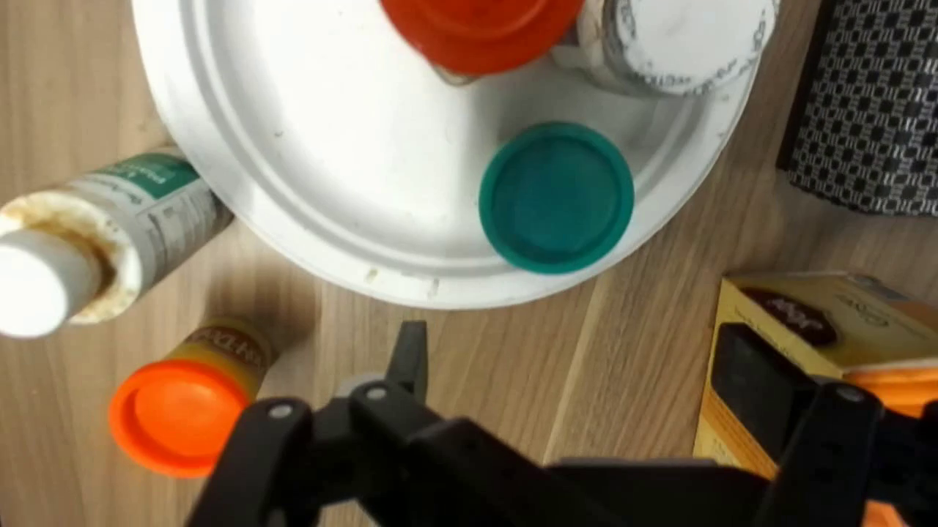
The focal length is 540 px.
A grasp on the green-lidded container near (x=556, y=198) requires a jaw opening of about 5.0 centimetres.
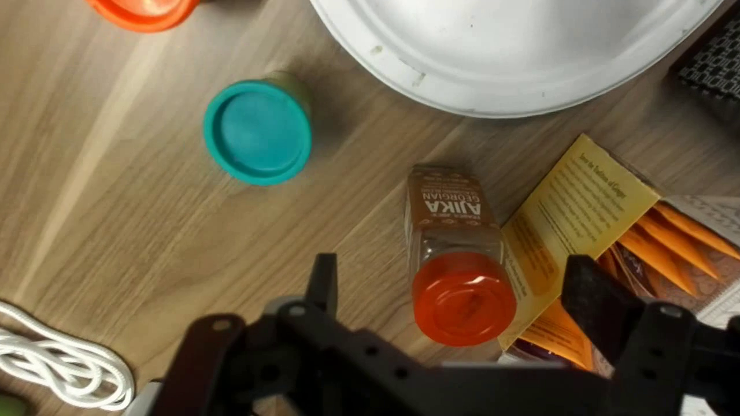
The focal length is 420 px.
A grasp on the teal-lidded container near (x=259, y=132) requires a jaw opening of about 5.1 centimetres.
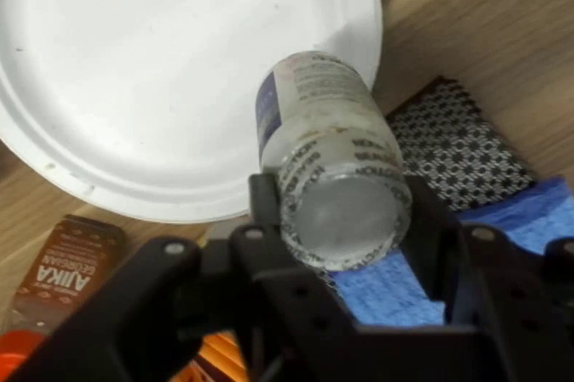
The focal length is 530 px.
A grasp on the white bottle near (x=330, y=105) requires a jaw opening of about 3.8 centimetres.
